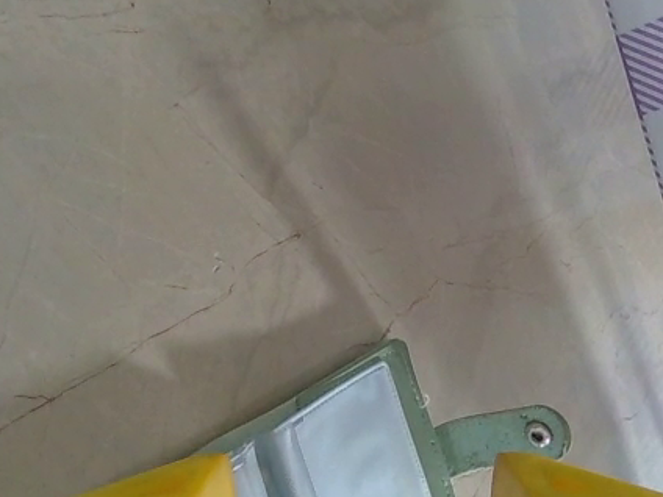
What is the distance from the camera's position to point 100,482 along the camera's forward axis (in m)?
0.15

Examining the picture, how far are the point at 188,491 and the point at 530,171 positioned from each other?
329 mm

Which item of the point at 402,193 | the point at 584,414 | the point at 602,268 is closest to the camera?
the point at 402,193

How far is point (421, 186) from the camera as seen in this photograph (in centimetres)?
27.6

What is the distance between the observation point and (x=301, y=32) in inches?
9.46

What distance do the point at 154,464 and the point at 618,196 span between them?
429mm

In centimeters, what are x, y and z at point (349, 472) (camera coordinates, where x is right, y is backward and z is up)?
(0.6, -19.5, -7.2)

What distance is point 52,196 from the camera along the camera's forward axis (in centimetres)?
15.6

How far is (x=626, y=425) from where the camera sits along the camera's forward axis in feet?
1.27

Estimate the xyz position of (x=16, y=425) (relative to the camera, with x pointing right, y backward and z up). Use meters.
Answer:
(-0.070, -0.139, -0.040)

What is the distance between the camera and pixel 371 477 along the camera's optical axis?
0.661 ft

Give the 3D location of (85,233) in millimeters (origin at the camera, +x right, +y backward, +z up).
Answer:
(-63, -160, 4)

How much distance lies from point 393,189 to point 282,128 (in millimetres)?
62

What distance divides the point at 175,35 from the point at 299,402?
12.2cm

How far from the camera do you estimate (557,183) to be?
39.2 cm

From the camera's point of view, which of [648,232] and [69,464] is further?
[648,232]

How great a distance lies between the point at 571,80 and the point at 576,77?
1.1cm

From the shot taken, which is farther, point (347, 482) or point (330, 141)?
point (330, 141)

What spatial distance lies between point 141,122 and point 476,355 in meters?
0.18

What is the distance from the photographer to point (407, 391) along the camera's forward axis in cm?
22.6

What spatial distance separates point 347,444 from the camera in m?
0.20

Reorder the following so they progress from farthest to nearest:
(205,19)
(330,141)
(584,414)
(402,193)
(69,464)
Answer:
(584,414) > (402,193) > (330,141) > (205,19) > (69,464)

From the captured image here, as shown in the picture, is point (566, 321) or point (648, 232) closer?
point (566, 321)
